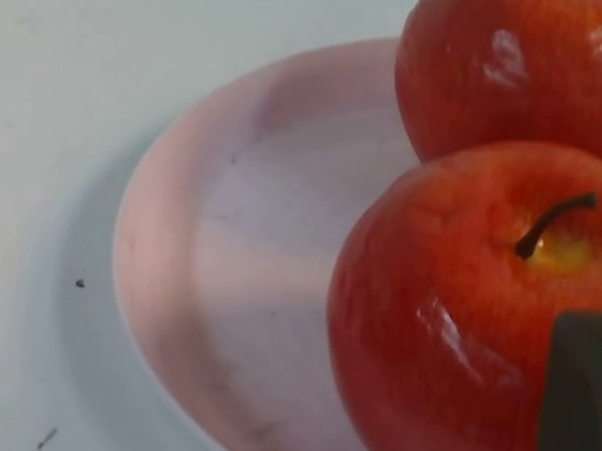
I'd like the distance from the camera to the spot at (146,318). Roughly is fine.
Approximately 0.26 m.
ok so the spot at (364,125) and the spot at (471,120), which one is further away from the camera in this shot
The spot at (364,125).
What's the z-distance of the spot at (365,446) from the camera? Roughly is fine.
Approximately 0.22 m.
